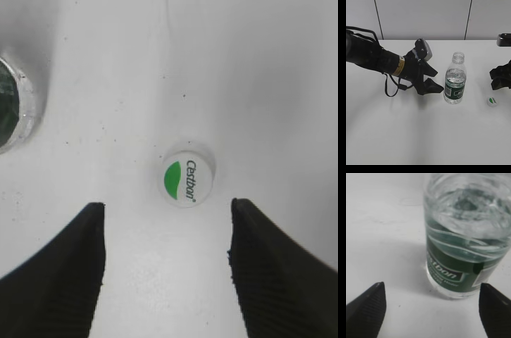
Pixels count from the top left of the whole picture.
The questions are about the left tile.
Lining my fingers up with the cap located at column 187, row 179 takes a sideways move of 1.2 centimetres right.
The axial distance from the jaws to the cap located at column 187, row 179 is 6.5 centimetres.
